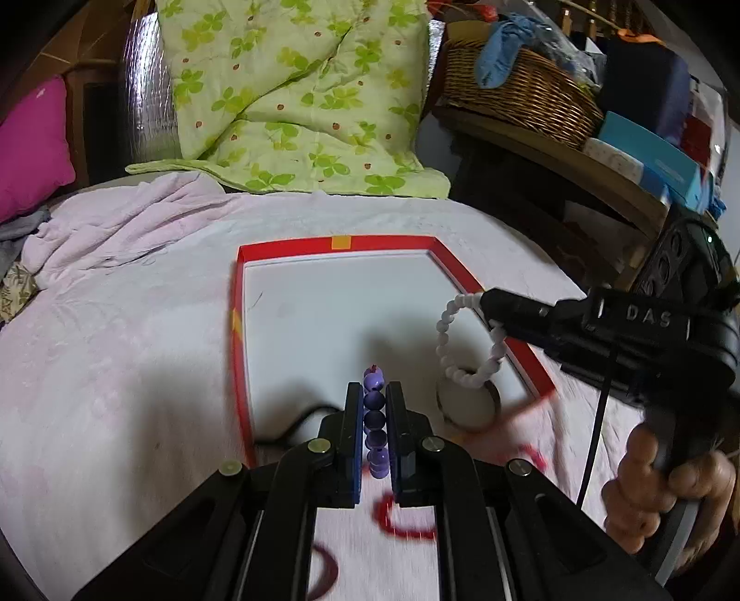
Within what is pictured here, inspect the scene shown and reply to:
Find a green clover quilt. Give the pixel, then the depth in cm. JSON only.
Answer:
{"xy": [296, 93], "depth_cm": 57.6}

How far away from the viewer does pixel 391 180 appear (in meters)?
0.598

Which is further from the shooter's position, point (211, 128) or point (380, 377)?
point (211, 128)

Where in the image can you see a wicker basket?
[523,93]

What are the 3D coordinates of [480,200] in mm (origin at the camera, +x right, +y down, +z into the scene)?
(454, -475, 1027)

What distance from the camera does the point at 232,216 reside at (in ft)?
1.403

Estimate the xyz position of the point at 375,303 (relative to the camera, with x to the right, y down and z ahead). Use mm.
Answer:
(7, -15, 299)

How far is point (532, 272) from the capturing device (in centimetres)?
44.9

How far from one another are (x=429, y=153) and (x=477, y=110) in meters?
0.380

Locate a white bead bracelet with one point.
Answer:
[451,342]

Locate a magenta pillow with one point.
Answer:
[33, 148]

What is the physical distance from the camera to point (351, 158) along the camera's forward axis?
647 mm

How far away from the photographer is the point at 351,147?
648 mm

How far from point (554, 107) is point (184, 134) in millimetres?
939

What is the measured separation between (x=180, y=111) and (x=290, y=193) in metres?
0.462

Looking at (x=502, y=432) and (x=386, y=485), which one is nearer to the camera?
(x=386, y=485)

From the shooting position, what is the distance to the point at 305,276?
0.312 metres

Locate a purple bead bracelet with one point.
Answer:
(373, 419)

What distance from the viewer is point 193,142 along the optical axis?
53.6cm

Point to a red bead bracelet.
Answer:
(407,523)

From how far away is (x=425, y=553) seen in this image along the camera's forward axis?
0.138 meters

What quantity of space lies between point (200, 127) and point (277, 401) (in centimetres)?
74.5

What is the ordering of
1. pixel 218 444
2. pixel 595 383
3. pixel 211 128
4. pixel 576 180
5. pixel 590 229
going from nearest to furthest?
pixel 595 383
pixel 218 444
pixel 576 180
pixel 211 128
pixel 590 229
